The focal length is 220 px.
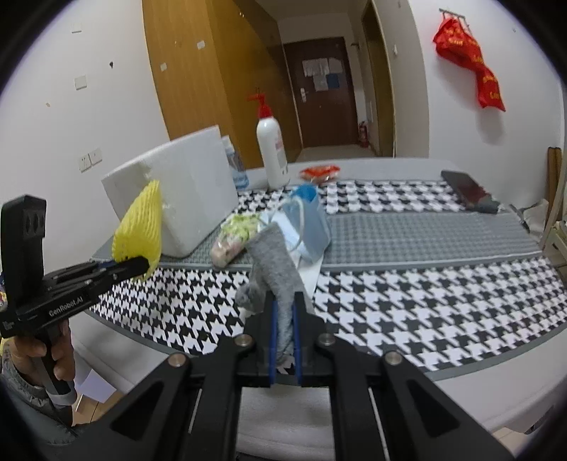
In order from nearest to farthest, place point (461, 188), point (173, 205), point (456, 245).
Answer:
point (456, 245)
point (173, 205)
point (461, 188)

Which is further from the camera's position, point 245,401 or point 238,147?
point 238,147

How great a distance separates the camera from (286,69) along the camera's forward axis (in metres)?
2.79

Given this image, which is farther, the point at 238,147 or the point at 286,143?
the point at 286,143

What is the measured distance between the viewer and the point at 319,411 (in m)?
0.12

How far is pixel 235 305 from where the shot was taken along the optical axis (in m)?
0.22

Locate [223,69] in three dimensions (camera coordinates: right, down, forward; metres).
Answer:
(-0.417, -1.186, 1.106)

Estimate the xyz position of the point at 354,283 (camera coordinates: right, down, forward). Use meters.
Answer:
(0.072, 0.043, 0.211)

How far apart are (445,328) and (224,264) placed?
256 mm

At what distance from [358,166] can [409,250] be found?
0.31 m

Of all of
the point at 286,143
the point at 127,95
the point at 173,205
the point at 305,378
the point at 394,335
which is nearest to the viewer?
the point at 305,378

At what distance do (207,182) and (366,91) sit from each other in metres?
3.43

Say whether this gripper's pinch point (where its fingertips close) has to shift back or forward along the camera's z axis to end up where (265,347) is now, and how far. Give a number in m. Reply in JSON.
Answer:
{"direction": "back", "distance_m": 0.058}

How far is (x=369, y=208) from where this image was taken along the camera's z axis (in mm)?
318

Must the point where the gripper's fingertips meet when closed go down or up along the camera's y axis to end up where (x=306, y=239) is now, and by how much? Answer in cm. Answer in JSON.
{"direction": "up", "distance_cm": 3.8}

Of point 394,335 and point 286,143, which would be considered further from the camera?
point 286,143

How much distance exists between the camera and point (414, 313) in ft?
0.54

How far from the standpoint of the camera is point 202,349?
17.9 cm

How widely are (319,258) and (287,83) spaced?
362.6 cm

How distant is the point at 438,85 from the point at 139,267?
150.1 centimetres

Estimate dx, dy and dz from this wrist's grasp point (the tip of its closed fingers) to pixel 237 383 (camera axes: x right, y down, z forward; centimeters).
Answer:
(-1.6, 1.0, -7.1)

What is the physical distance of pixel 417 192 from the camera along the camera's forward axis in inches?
13.13

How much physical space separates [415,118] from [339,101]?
2.45m

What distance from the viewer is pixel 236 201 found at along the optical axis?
40.7 cm

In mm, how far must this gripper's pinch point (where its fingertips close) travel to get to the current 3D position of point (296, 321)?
42

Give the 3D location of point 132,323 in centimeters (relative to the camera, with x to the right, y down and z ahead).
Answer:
(-19.5, 10.5, 21.5)

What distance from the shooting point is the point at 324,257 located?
252mm
